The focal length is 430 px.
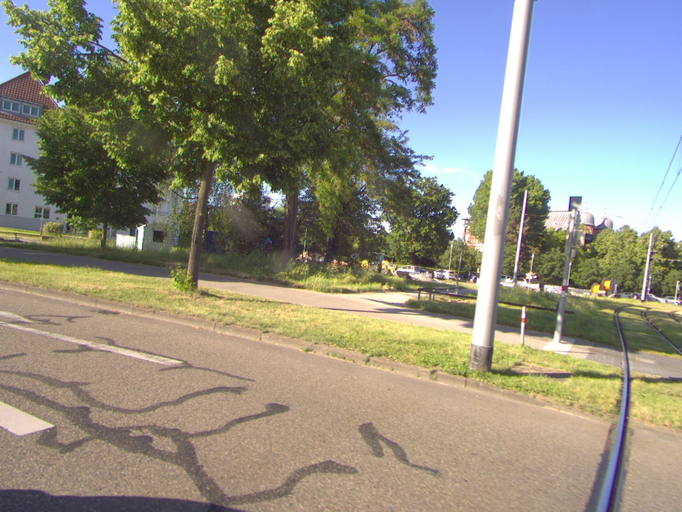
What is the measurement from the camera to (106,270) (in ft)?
49.2

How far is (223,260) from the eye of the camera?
70.3 ft

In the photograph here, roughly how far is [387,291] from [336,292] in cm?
500

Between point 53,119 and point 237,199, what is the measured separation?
10066mm

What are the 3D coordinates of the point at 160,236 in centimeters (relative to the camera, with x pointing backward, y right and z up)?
(-3155, -1348, 141)

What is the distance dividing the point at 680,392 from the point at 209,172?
1113 cm

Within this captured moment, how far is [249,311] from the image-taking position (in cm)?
961

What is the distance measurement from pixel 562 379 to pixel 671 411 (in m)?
1.49

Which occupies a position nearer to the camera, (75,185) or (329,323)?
(329,323)

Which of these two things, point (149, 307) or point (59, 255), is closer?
point (149, 307)

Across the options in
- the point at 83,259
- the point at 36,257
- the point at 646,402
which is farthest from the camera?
the point at 83,259

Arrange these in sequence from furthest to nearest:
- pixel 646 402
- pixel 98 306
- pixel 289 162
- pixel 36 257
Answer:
1. pixel 36 257
2. pixel 289 162
3. pixel 98 306
4. pixel 646 402

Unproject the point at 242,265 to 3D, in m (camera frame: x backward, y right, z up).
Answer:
(-19.73, -4.61, -0.42)

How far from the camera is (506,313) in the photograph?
606 inches

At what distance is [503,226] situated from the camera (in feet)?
21.3

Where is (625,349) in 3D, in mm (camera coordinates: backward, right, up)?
(-12874, 8538, -2709)

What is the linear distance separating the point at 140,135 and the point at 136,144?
597 millimetres

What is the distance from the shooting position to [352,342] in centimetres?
734

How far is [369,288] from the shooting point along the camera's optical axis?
779 inches

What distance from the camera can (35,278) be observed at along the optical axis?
10327 mm

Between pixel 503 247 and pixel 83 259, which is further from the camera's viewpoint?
pixel 83 259

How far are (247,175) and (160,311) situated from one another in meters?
3.56

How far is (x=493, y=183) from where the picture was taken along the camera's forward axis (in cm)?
667
